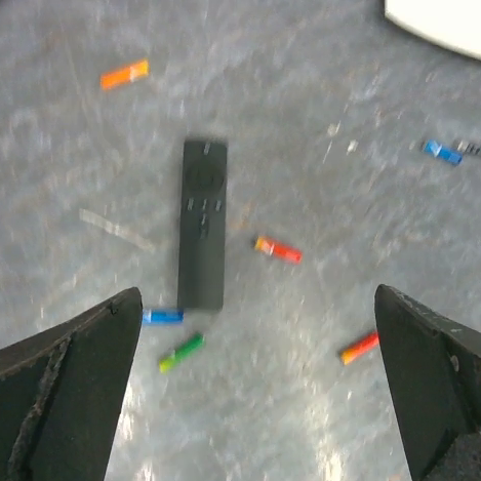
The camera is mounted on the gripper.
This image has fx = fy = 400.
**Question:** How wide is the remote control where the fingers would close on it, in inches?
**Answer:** ~1.5 in

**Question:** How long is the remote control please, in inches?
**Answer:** ~5.9 in

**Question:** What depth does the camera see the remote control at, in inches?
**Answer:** ~13.6 in

